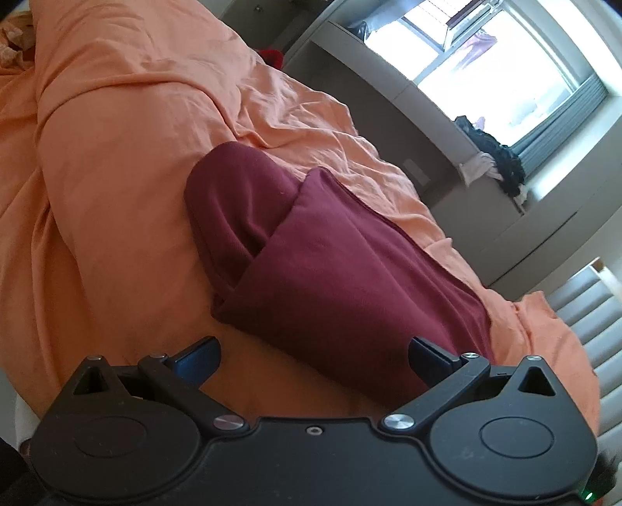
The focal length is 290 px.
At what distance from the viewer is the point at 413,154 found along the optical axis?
2131mm

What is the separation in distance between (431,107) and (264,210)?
1.801 metres

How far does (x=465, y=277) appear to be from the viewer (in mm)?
579

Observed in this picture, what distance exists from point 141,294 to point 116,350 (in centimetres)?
5.3

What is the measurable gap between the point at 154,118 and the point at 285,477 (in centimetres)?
22.8

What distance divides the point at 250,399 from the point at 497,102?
2.871 meters

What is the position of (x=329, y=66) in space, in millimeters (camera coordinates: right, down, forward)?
(117, -1608, 1906)

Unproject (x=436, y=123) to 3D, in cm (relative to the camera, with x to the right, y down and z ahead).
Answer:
(76.3, -90.8, 154.8)

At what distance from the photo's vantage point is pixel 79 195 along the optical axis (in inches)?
5.60

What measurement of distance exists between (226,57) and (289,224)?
594 millimetres

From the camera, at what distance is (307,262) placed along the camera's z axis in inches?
6.63

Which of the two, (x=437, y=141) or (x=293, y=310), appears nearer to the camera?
(x=293, y=310)

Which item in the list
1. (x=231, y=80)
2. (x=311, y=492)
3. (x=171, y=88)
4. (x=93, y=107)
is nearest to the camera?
(x=311, y=492)

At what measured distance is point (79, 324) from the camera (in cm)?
15.7

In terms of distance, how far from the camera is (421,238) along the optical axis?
57.8 cm

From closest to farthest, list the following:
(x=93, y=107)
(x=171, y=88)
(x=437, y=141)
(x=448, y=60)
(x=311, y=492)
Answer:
(x=311, y=492) < (x=93, y=107) < (x=171, y=88) < (x=437, y=141) < (x=448, y=60)

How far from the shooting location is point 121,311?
15.2cm

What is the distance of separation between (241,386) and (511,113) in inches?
113.78

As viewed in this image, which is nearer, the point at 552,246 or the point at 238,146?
the point at 238,146

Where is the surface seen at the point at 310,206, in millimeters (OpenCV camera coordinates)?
(-3, -46, 213)

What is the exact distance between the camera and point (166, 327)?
15.0 centimetres

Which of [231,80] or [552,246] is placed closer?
[231,80]

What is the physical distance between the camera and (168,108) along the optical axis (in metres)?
0.183
